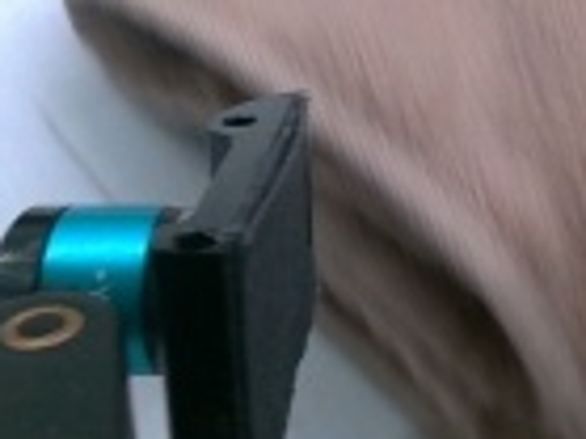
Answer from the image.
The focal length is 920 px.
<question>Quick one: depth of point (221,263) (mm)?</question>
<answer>Approx. 74 millimetres</answer>
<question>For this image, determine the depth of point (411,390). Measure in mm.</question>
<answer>Approx. 154 millimetres</answer>
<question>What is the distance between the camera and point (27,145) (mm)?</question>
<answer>Approx. 169 millimetres</answer>
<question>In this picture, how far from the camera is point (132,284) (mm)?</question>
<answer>Approx. 81 millimetres</answer>
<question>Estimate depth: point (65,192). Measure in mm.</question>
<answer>Approx. 166 millimetres</answer>
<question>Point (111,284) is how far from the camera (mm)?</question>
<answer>Approx. 81 millimetres</answer>
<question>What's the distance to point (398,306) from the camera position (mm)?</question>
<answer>Approx. 144 millimetres</answer>
